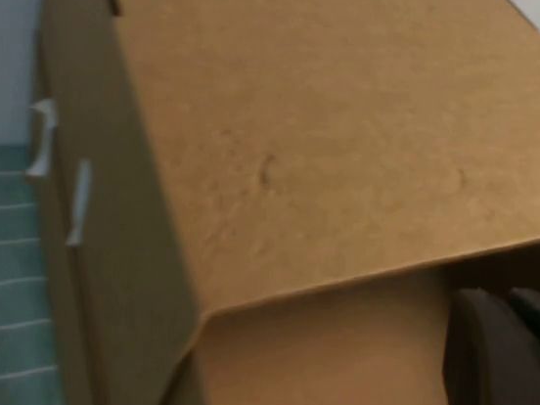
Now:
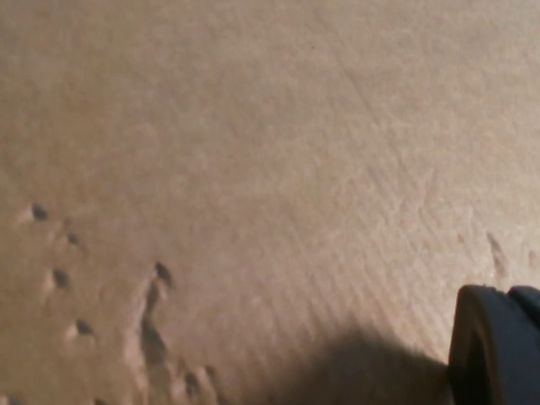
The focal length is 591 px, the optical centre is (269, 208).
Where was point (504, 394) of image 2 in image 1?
on the gripper
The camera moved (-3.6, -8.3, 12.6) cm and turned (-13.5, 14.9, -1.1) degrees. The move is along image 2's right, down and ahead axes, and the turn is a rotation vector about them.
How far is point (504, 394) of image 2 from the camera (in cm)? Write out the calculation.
In image 1: it moves with the camera, so can't triangulate
Depth ≈ 7.6 cm
